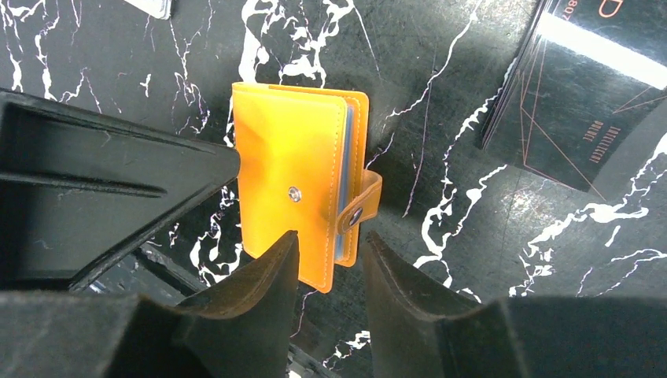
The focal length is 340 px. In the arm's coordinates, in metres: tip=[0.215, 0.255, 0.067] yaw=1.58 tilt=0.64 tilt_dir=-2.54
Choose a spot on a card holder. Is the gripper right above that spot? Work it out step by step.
Card holder: at (304, 175)
Spot straight below the gripper: (337, 227)
Gap right in the image ~ -0.024 m
Gap up in the image ~ 0.017 m
Image right, in the arm's axes = (cos(yaw), sin(yaw)) = (cos(1.58), sin(1.58)) = (-0.009, 1.000)
Image up, in the arm's axes = (-sin(yaw), cos(yaw)) = (-1.000, -0.009)
Move = gap right * image right + gap up * image up = -0.024 * (-0.009, 1.000) + 0.017 * (-1.000, -0.009) = (-0.017, -0.024) m
New position = tip + move = (0.215, 0.255) + (-0.017, -0.024) = (0.198, 0.231) m
Length of the move = sqrt((-0.017)**2 + (-0.024)**2) = 0.029 m
Lined up (within 0.02 m)? 0.029 >= 0.02, so no
